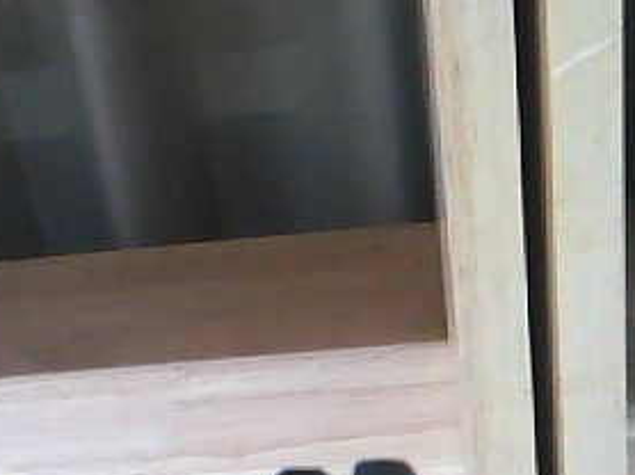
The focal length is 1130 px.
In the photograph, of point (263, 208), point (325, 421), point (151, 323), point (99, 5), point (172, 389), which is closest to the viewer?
point (325, 421)

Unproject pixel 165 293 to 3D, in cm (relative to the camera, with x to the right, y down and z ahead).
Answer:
(-7.4, 2.8, 55.4)

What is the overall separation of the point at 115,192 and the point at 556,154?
44.9 cm

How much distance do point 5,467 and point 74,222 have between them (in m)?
0.271

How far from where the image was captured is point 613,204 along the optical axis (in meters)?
0.264

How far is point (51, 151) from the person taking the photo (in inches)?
26.36

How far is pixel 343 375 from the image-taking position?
18.23 inches

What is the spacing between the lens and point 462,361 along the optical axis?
0.280m

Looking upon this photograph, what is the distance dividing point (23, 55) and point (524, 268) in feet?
1.439

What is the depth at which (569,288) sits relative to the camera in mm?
274

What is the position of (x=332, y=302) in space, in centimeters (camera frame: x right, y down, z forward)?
(0.7, 3.0, 52.4)

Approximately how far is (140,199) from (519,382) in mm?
428

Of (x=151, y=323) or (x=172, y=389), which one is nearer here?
(x=172, y=389)

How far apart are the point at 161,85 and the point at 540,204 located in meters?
0.410

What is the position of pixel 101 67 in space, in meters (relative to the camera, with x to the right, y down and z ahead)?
(-0.122, -0.096, 0.647)

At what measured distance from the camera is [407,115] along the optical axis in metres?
0.655

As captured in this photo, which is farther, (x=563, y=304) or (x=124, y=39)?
(x=124, y=39)

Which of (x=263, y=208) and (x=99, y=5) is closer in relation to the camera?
(x=99, y=5)

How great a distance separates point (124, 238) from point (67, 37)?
0.399 ft

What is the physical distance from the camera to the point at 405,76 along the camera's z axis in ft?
2.122

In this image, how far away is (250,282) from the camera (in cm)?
55.7

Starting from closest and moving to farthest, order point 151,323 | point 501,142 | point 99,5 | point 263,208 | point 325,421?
point 501,142 → point 325,421 → point 151,323 → point 99,5 → point 263,208

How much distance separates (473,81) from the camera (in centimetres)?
25.0
